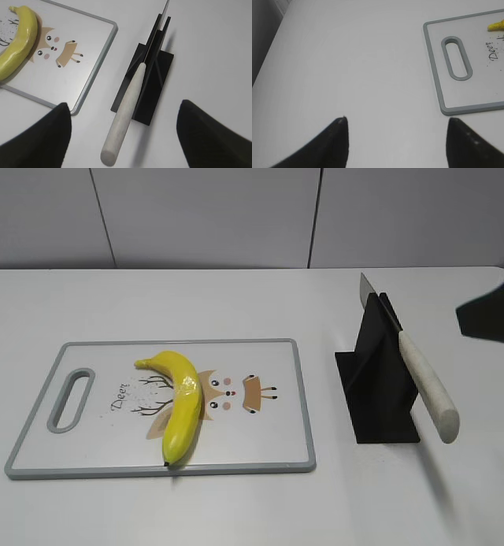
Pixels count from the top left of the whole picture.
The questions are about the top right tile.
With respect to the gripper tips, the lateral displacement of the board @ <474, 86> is 13 centimetres to the right.
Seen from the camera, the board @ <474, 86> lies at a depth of 38 centimetres.
